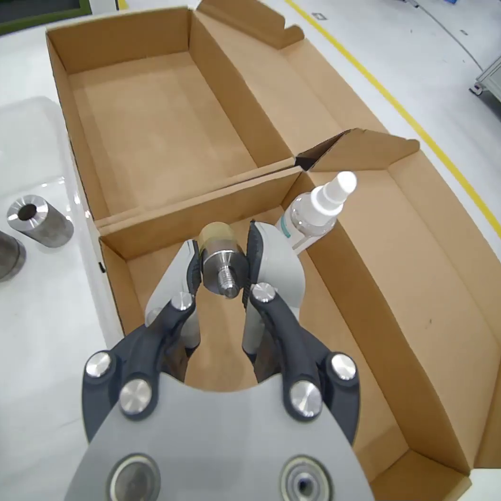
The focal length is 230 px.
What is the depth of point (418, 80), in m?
1.723
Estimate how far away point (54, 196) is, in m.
0.270
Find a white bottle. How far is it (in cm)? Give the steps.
Position in the image: (311, 214)
Edge pixels: (309, 192), (333, 225)
Apparent size = sqrt((333 - 309)^2 + (225 - 192)^2) = 41 px
Physical size ≈ 3.3 cm
Distance = focal length * physical size / apparent size = 230 * 3.3 / 41 = 18.5 cm
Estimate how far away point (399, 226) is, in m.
0.280
